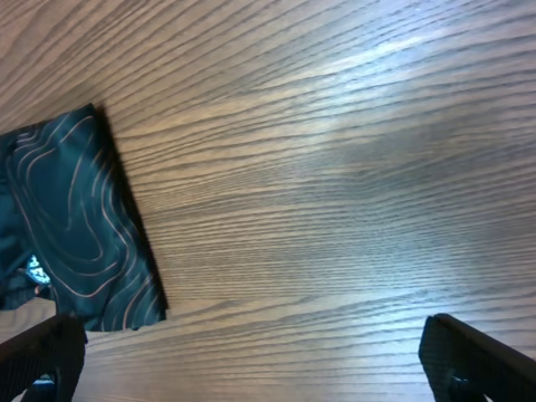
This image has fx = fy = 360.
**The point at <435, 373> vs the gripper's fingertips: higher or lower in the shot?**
Lower.

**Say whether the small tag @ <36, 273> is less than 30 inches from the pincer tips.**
Yes.

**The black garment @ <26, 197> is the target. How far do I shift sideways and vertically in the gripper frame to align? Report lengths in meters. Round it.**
0.21 meters left, 0.06 meters down.

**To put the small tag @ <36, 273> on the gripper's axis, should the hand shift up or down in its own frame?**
Down.

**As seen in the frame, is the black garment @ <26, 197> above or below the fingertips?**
Above.

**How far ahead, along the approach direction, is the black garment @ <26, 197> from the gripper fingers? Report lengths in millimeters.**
Roughly 228 millimeters.

